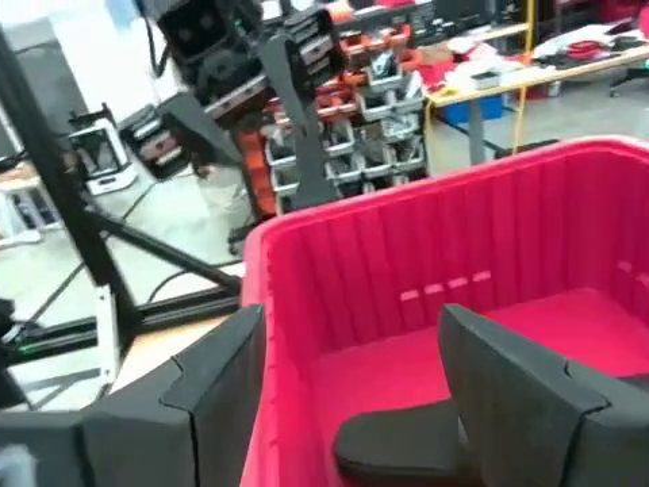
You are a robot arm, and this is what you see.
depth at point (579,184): 49.4 cm.
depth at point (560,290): 55.9 cm.
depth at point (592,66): 207.6 cm.
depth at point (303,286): 51.8 cm.
